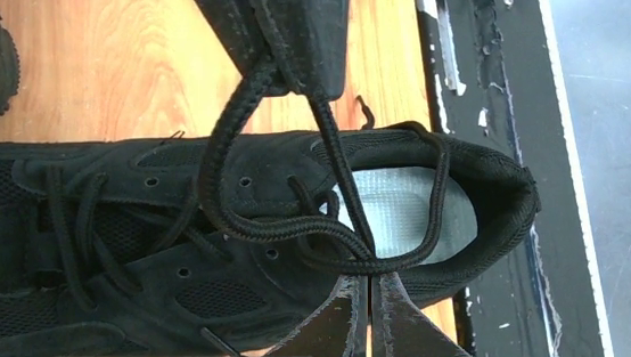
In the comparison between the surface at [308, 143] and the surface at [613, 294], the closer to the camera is the surface at [308, 143].
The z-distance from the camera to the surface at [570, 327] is 32.5 centimeters.
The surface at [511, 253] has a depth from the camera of 32.7 centimeters.
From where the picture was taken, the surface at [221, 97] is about 27.9 centimeters away.
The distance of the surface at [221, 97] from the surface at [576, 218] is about 27.0 centimeters.
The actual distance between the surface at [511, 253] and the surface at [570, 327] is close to 7.0 centimeters.
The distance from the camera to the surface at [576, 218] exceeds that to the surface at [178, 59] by 7.7 centimeters.
